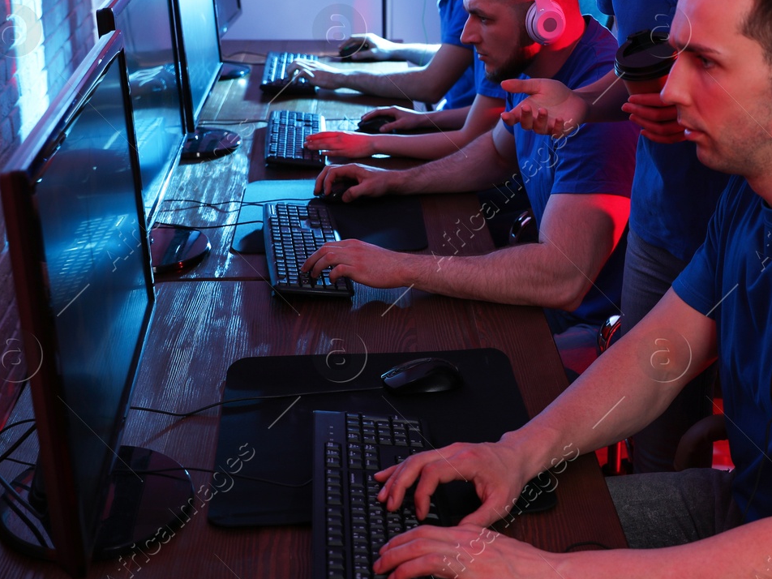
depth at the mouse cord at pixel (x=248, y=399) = 5.2ft.
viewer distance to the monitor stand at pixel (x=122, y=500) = 4.5ft.
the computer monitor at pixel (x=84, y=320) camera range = 4.1ft.
